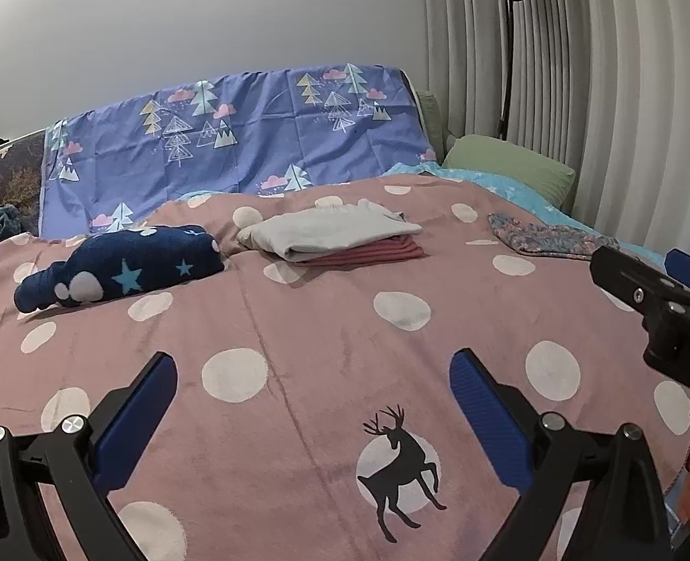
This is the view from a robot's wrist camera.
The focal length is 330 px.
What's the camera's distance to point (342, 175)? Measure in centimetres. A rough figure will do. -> 108 centimeters
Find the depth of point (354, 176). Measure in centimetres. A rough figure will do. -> 108 centimeters
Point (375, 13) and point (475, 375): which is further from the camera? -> point (375, 13)
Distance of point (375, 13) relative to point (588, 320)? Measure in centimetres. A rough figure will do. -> 153 centimeters
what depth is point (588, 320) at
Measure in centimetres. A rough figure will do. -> 32 centimeters
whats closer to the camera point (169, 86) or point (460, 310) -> point (460, 310)
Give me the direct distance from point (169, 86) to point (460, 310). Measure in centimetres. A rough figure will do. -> 124 centimeters
